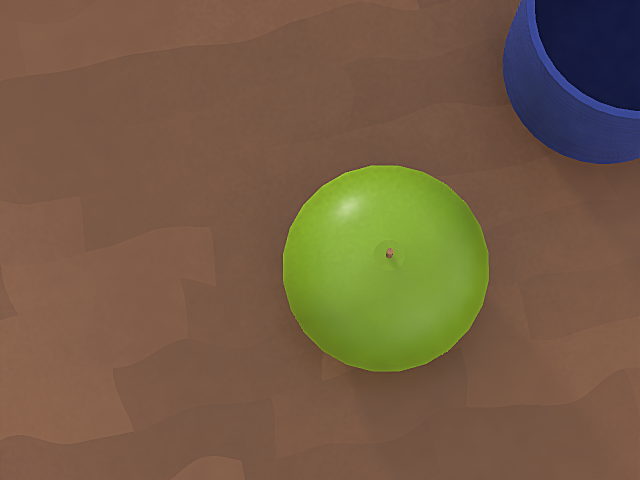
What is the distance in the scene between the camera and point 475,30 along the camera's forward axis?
769 millimetres

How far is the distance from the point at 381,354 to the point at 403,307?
0.077 ft

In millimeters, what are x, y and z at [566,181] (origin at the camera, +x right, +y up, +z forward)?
(104, 25, 759)

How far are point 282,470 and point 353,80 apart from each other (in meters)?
0.167

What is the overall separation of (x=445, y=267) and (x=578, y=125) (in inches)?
3.16

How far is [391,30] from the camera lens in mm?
769

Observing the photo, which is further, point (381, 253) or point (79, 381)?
point (79, 381)

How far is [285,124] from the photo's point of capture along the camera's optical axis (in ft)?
2.503

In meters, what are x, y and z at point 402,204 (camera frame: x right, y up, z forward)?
(0.031, 0.014, 0.686)

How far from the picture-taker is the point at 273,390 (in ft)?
2.449

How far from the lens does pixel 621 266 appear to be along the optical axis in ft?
2.474

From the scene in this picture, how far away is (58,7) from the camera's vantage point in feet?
2.527

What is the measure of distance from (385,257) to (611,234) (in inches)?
4.93

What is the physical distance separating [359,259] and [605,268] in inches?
5.06

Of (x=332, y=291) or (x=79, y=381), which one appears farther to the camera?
(x=79, y=381)

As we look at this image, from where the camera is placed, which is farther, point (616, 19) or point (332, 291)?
point (616, 19)

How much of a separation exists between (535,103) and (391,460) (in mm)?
157

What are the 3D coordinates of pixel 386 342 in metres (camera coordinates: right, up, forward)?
(0.025, -0.039, 0.686)

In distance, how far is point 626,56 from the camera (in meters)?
0.763

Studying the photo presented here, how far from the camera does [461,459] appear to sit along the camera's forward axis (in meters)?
0.742

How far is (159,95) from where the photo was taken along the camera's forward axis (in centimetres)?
76.5
